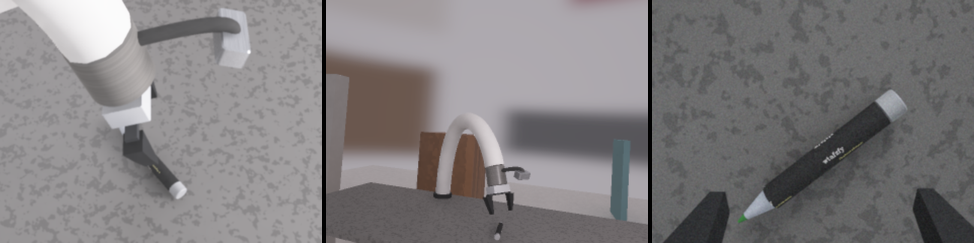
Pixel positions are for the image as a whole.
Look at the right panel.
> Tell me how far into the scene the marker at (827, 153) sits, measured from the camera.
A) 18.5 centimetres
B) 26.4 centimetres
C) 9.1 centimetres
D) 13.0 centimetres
A
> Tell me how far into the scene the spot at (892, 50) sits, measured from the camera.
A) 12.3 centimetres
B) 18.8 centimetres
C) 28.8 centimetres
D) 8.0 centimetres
B
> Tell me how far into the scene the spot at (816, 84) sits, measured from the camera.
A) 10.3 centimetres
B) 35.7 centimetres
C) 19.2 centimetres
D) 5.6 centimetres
C
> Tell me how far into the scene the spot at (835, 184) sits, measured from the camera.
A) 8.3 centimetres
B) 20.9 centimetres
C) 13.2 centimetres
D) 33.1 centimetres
B
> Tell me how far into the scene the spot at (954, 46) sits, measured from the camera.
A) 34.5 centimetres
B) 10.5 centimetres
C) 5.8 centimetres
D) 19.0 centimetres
D
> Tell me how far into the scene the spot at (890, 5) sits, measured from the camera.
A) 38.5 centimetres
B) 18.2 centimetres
B
